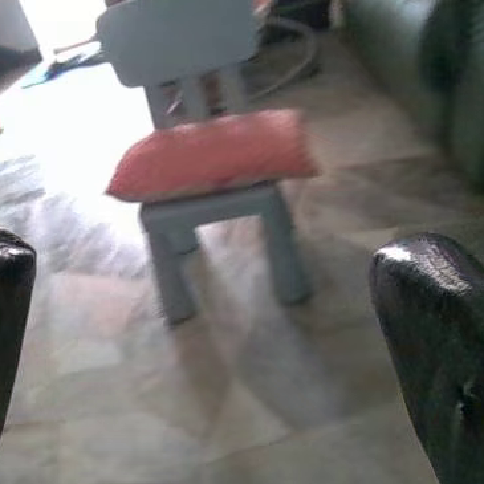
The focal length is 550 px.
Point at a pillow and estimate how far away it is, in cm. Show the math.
Location: (230, 153)
Opposite edges: (116, 171), (307, 139)
Size in the image = sqrt((307 - 116)^2 + (171 - 139)^2) = 194 px
Real size ≈ 39.6 cm
Distance from the camera = focal length * real size / size in the image = 550 * 39.6 / 194 = 112.3 cm
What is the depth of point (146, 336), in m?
1.255
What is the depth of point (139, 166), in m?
1.145
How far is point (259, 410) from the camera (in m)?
1.006
